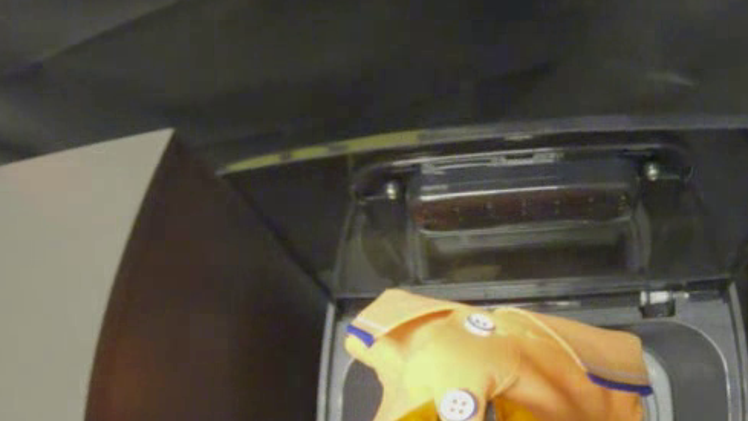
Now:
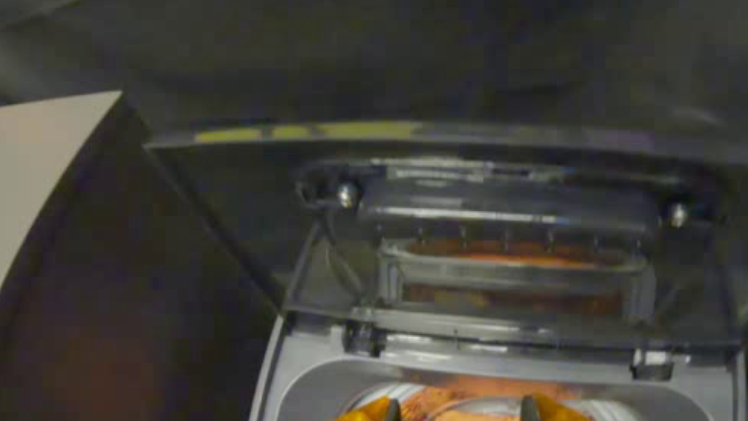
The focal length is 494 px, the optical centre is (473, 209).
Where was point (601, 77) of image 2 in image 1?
[578, 56]
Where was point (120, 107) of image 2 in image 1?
[173, 144]
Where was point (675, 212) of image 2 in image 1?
[649, 170]
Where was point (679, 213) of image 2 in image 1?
[653, 171]
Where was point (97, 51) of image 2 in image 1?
[99, 90]
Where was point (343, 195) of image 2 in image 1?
[389, 190]
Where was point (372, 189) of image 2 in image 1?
[412, 182]
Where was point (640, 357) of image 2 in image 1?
[645, 298]
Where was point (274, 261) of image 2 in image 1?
[322, 258]
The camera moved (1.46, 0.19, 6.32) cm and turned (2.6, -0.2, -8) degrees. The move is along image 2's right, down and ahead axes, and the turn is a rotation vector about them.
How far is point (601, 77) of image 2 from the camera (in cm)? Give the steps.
Match in image 1: (578, 56)
Lens distortion: too large to triangulate
Depth ≈ 62.4 cm
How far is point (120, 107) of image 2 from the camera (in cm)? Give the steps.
Match in image 1: (173, 144)
Lens distortion: too large to triangulate
Depth ≈ 23.4 cm
